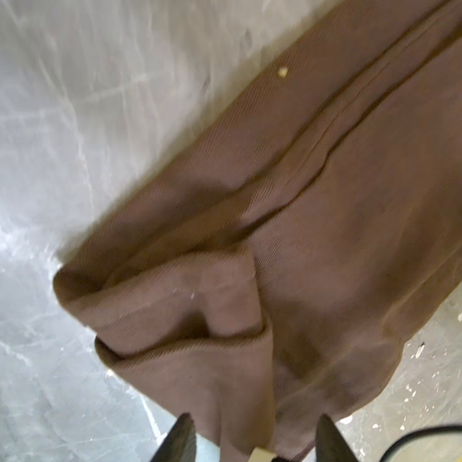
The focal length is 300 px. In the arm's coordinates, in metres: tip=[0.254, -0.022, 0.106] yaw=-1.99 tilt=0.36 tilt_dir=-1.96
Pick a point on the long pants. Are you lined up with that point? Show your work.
Long pants: pixel (398, 209)
Going straight down, the gripper lands at: (199, 300)
Error right in the picture ≈ 0.134 m
Error up in the picture ≈ 0.029 m
Picture right, in the arm's axes = (cos(yaw), sin(yaw)) = (cos(-1.99), sin(-1.99)) = (-0.407, -0.913)
Picture up, in the arm's axes = (-sin(yaw), cos(yaw)) = (0.913, -0.407)
Move = error right × picture right + error up × picture up = 0.134 × (-0.407, -0.913) + 0.029 × (0.913, -0.407) = (-0.028, -0.134) m
New position = tip + move = (0.254, -0.022) + (-0.028, -0.134) = (0.226, -0.156) m
Distance to move = √((-0.028)² + (-0.134)²) = 0.137 m
Lined up (within 0.02 m)? 0.137 ≥ 0.02, so no
